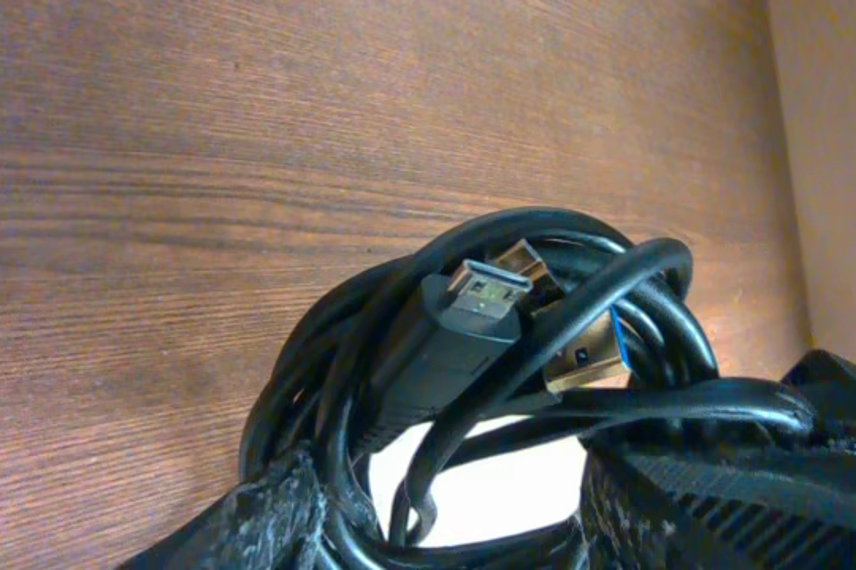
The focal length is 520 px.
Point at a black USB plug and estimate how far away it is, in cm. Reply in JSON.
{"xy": [454, 330], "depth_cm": 7.5}
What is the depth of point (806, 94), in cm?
74.0
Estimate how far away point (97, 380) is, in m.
0.178
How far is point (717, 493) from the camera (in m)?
0.112
